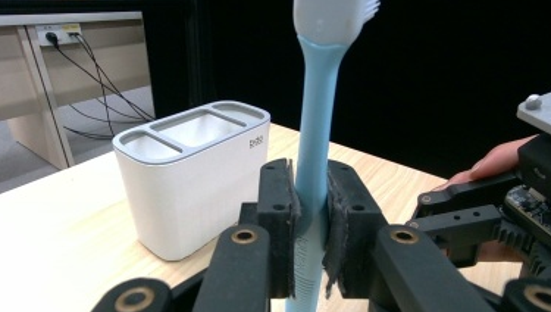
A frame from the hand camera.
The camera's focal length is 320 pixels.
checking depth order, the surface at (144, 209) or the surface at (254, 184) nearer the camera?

the surface at (144, 209)

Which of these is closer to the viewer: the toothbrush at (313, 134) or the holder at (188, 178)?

the toothbrush

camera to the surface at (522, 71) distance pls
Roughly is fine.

about 697 mm

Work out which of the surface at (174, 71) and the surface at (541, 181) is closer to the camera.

the surface at (541, 181)

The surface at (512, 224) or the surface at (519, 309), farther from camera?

the surface at (512, 224)

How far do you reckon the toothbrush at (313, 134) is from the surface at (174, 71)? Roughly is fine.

about 1352 mm

